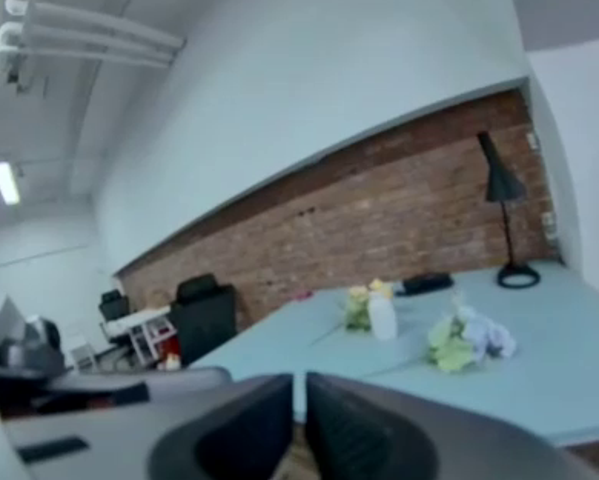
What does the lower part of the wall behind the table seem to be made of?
Reddish-brown brick

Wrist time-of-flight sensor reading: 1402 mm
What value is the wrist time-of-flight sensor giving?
The wrist time-of-flight sensor reads 1402 mm.

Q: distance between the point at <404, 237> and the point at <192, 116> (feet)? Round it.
5 feet

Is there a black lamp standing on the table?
Yes, there is.

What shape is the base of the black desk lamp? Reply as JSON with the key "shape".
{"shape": "round"}

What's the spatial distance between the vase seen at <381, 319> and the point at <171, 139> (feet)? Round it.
7 feet

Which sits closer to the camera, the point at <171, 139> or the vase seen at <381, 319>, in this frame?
the vase seen at <381, 319>

